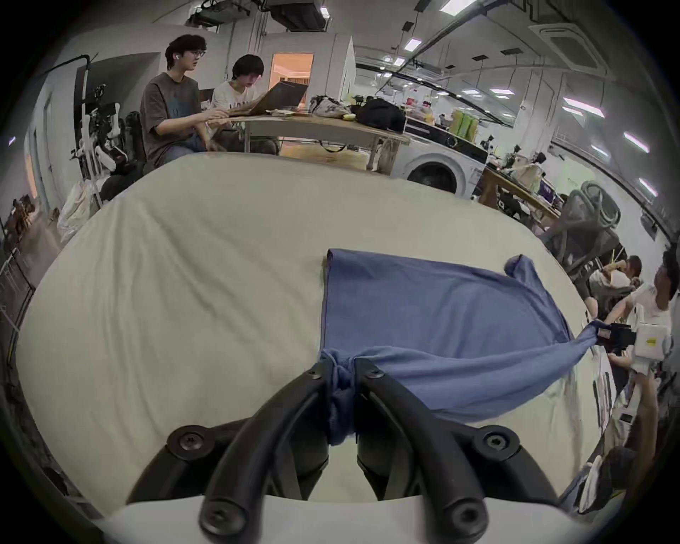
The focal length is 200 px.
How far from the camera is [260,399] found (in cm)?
16.8

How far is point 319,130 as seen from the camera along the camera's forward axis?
854mm

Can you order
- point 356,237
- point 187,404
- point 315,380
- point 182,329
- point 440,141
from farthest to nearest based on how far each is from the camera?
1. point 440,141
2. point 356,237
3. point 182,329
4. point 187,404
5. point 315,380

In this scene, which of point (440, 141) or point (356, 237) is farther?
point (440, 141)

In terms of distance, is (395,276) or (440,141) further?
(440,141)

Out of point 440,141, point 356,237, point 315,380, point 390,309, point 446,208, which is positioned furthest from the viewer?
point 440,141

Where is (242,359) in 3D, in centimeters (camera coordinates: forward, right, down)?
(19.2, -10.7, 9.5)

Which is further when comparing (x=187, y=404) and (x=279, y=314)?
(x=279, y=314)

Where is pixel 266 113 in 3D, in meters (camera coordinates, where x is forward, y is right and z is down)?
(0.704, -0.344, -0.738)

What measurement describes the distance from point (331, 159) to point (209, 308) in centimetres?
132.1

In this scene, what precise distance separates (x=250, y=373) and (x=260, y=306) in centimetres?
8.6

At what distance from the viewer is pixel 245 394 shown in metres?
0.168

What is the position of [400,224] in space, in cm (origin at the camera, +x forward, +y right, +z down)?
(46.5, 14.5, -11.6)

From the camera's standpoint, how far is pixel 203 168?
0.550 m

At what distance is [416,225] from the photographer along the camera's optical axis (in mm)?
481

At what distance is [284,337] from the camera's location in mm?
222

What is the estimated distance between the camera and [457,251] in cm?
43.4

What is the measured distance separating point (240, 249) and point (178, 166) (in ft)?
2.157

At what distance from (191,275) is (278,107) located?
1.059 meters

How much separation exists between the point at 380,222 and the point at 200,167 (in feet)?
2.175

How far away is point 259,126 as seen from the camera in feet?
2.874

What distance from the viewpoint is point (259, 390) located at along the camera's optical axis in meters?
0.174

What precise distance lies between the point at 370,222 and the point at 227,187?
0.389m
